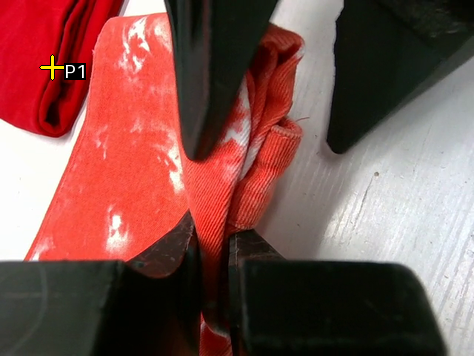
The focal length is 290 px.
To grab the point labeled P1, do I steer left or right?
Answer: Left, I think.
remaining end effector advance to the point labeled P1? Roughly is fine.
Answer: Close to 17 cm.
